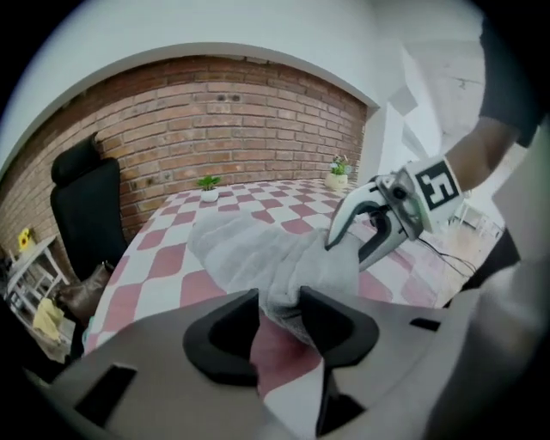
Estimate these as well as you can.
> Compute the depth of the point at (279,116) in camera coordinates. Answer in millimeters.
approx. 604 mm
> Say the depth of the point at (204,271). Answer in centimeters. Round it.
approx. 18 cm
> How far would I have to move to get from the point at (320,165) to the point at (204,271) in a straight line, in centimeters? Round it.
approx. 95 cm
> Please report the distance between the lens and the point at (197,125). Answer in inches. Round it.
approx. 18 in
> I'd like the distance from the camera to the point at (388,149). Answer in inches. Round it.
approx. 33 in
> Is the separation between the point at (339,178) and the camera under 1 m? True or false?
true
